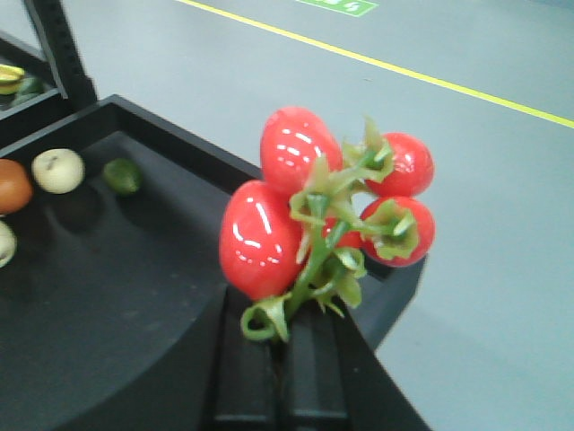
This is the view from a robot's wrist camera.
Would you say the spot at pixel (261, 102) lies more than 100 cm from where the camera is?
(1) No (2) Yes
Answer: 2
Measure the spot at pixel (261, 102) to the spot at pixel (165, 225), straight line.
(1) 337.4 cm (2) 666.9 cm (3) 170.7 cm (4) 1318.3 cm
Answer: 3
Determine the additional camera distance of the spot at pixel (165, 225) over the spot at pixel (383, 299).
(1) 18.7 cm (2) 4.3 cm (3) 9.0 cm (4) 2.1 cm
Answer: 1
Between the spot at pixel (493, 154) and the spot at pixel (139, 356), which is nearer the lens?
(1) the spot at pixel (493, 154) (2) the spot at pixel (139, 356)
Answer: 2
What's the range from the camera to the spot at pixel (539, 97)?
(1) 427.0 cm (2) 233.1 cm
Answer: 2
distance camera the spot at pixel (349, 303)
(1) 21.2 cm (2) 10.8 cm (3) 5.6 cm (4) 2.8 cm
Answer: 2
